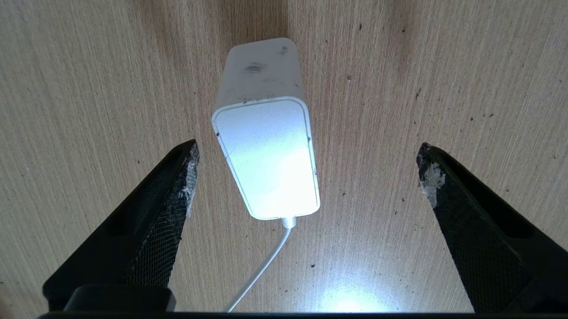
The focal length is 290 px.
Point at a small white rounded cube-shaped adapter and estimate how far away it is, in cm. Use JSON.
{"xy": [261, 115], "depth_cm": 8.1}
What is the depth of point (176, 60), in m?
0.130
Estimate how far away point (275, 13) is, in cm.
12.1
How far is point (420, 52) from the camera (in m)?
0.126
